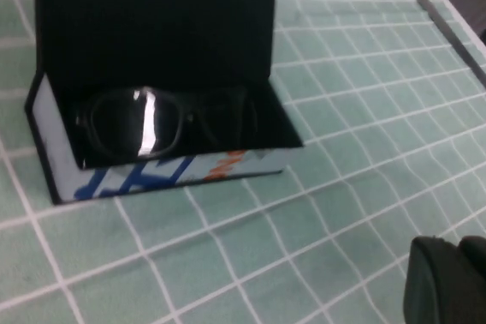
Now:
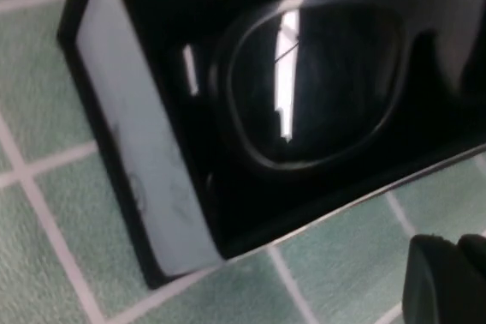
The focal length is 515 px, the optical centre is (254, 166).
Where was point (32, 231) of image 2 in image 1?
[5, 176]
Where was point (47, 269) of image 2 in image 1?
[10, 191]
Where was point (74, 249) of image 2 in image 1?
[23, 185]
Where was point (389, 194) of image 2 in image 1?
[186, 189]
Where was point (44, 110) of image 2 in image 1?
[15, 134]
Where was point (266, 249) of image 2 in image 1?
[114, 201]
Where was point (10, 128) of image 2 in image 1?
[0, 139]
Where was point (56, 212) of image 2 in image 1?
[16, 171]
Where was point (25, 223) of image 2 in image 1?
[3, 173]
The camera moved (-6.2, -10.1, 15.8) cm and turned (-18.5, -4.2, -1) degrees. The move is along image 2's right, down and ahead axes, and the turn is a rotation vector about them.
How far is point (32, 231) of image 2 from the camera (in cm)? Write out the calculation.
In image 1: (5, 176)
Lens distortion: small
Corrected for the turn = (5, 176) rotated by (18.5, 4.2, 1) degrees = (41, 3)
Shift in y = 3 − 231 = -228 px
Pixels from centre = 3 − 166 = -163 px
Depth = (focal length × move down − pixels from centre × move ahead) ÷ shift = (515 × (-10.1) − (-163) × 15.8) ÷ (-228) = (-5201.5 − (-2575.4)) ÷ (-228) = -2626.1 ÷ (-228) = 11.5 cm
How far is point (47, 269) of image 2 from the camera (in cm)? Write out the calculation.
In image 1: (10, 191)
Lens distortion: small
Corrected for the turn = (10, 191) rotated by (18.5, 4.2, 1) degrees = (48, 19)
Shift in y = 19 − 269 = -250 px
Pixels from centre = 19 − 166 = -147 px
Depth = (focal length × move down − pixels from centre × move ahead) ÷ shift = (515 × (-10.1) − (-147) × 15.8) ÷ (-250) = (-5201.5 − (-2322.6)) ÷ (-250) = -2878.9 ÷ (-250) = 11.5 cm
